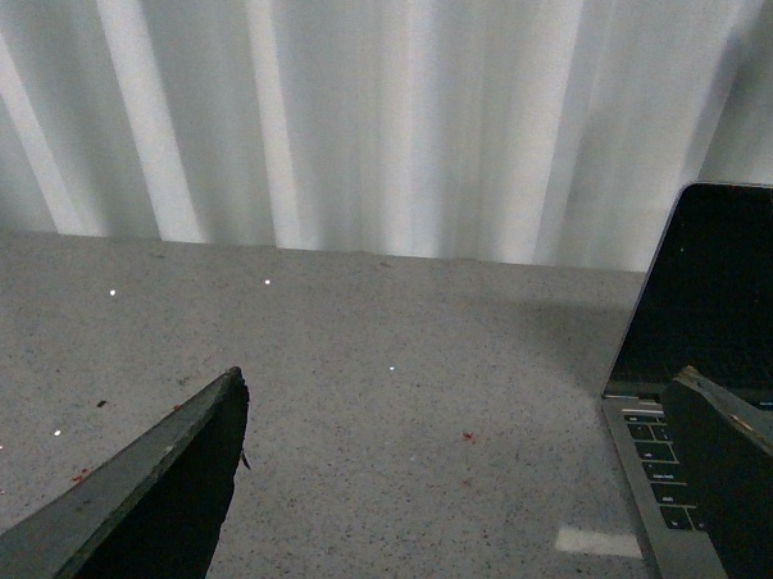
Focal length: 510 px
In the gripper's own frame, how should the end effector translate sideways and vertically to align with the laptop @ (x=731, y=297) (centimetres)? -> 22.8 centimetres right and 12.8 centimetres down.
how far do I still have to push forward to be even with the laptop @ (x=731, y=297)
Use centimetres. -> About 23.8 centimetres.
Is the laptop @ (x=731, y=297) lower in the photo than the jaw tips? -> No.
